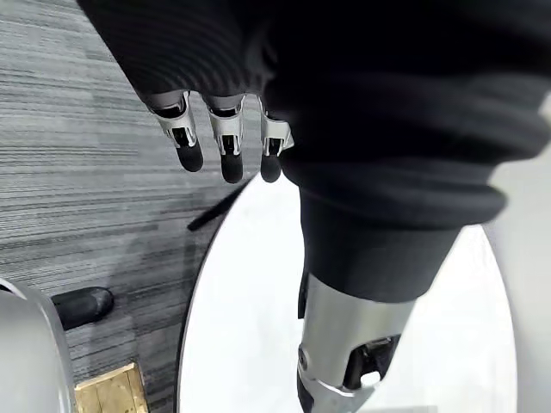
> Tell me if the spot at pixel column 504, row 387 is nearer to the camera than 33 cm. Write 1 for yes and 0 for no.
0
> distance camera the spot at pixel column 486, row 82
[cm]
5.1 cm
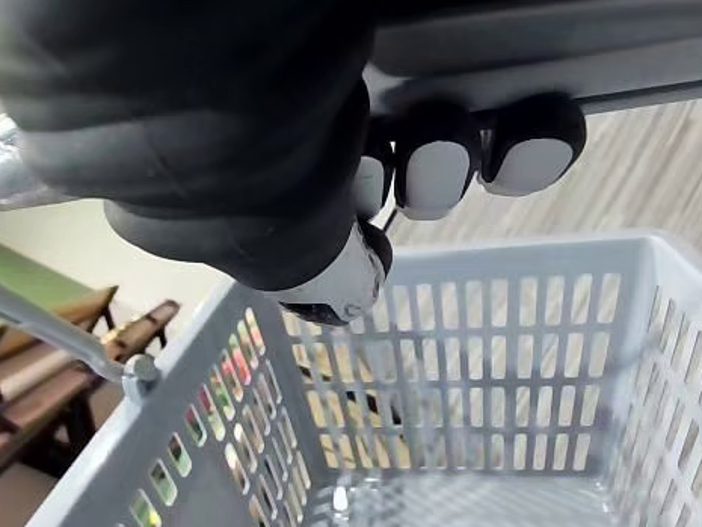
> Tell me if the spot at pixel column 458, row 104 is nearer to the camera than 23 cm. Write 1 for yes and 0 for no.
1
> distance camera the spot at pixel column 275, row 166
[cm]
6.1 cm
